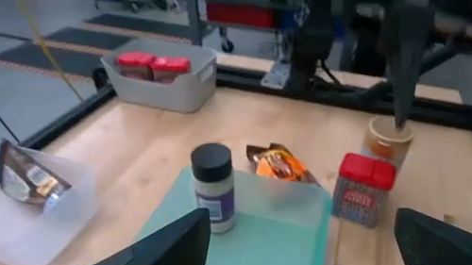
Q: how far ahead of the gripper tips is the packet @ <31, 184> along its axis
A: Approximately 253 millimeters.
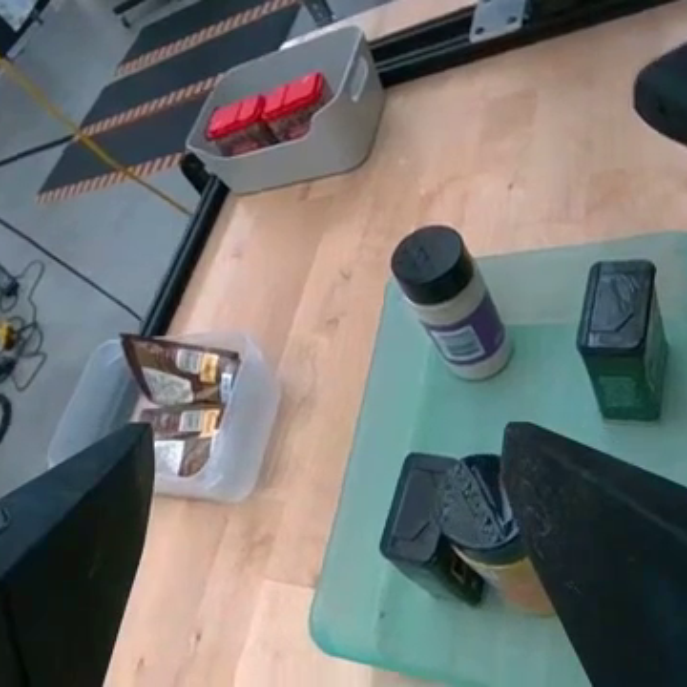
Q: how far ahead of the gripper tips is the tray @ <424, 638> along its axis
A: Approximately 180 millimeters.
